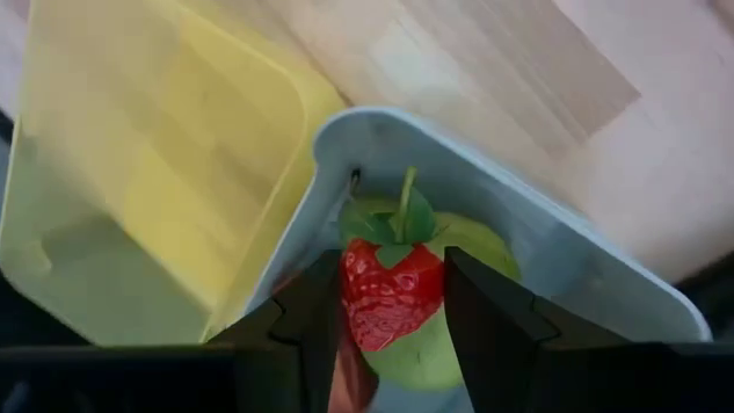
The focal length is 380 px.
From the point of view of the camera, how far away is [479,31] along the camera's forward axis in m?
0.172

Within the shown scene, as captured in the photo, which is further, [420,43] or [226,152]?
[226,152]

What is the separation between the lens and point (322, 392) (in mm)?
77

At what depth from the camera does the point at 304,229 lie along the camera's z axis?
0.609 feet

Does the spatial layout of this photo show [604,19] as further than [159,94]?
No

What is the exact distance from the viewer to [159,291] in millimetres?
251

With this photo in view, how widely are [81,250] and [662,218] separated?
329 millimetres

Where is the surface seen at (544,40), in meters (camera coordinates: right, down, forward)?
(0.078, -0.073, 0.166)

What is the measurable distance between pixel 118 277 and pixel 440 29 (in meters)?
0.241

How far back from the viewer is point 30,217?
0.219 metres

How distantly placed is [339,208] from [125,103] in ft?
0.500

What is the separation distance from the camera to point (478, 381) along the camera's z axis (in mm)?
81

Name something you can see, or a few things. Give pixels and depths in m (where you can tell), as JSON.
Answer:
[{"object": "strawberry", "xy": [390, 287], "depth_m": 0.100}, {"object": "clear bin", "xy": [551, 250]}, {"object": "yellow lid", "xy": [157, 150], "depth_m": 0.238}]

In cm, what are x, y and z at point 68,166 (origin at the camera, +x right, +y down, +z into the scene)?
(-21.1, -2.8, 26.4)

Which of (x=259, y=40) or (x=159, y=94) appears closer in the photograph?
(x=259, y=40)

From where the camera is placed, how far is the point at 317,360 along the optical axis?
0.069m

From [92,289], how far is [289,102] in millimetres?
164

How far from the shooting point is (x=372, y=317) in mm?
105
